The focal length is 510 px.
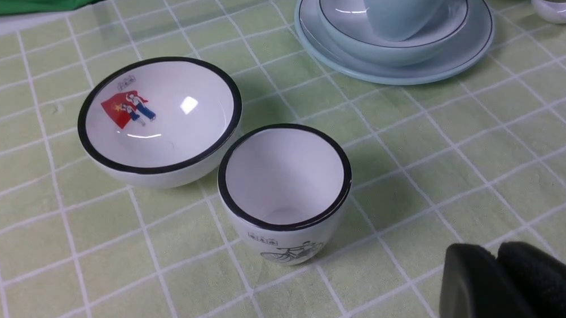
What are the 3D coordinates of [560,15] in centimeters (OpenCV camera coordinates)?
(25.8, -13.4, 47.0)

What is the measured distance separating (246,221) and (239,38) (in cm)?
25.3

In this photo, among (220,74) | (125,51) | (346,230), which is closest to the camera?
(346,230)

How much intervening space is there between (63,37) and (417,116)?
0.33 m

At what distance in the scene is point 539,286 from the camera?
95mm

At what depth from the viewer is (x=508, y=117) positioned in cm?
40.8

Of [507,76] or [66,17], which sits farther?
[66,17]

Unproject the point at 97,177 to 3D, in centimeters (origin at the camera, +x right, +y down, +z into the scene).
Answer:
(-13.8, 1.4, 38.2)

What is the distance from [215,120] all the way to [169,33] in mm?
148

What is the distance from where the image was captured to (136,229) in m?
0.35

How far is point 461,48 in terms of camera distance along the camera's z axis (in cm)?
43.7

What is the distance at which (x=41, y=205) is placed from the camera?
369 millimetres

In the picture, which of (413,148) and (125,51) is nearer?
(413,148)

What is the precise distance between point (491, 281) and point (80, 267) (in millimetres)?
300

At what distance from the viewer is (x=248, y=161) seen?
30.8cm

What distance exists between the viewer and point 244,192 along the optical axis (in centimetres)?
30.3

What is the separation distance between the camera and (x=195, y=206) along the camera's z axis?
364mm

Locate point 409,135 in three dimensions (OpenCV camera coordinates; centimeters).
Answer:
(10.0, -1.9, 39.9)

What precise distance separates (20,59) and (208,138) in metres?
0.21

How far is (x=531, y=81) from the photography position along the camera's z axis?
43.1 centimetres

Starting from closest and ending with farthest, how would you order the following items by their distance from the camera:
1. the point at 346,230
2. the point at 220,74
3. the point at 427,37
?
1. the point at 346,230
2. the point at 220,74
3. the point at 427,37

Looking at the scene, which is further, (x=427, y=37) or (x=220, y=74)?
(x=427, y=37)

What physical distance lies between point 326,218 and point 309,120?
0.506 ft
